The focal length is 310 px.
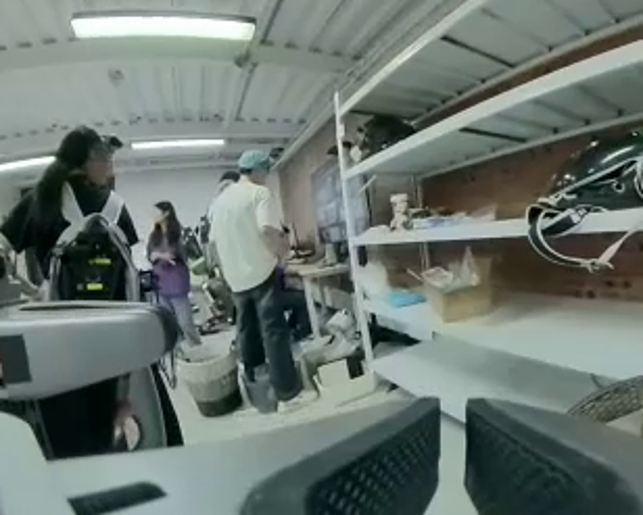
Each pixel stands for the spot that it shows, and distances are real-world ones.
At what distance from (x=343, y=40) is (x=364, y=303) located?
248.2 centimetres

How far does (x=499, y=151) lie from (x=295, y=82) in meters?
3.004

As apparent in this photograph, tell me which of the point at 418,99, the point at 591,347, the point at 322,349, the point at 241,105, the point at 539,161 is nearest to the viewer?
the point at 591,347

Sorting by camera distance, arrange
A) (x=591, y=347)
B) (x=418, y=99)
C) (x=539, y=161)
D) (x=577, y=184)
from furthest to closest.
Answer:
(x=418, y=99)
(x=539, y=161)
(x=591, y=347)
(x=577, y=184)

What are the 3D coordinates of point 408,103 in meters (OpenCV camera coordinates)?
(0.503, -1.014, 1.873)

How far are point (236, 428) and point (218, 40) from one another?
2.903 meters

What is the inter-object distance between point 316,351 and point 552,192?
198.8 centimetres

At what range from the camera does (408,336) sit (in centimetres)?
280.1

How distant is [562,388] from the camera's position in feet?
3.736

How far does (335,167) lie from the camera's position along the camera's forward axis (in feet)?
8.645

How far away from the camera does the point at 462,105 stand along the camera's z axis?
172.6 cm

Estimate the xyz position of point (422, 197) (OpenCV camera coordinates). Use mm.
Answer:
(751, -471, 2303)

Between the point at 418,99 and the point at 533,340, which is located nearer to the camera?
the point at 533,340

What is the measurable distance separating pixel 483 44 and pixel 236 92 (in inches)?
131.61

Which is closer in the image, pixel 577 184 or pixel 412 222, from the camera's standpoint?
pixel 577 184

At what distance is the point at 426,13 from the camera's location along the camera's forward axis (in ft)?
5.822

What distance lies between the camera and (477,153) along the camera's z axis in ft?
5.107

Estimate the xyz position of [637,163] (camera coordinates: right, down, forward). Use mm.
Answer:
(771, -249, 497)

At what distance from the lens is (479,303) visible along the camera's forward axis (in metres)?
1.254

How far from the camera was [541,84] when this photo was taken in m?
0.665

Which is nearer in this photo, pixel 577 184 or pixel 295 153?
pixel 577 184

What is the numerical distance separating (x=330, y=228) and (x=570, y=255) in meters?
2.084

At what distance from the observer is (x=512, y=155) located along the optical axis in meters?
1.463
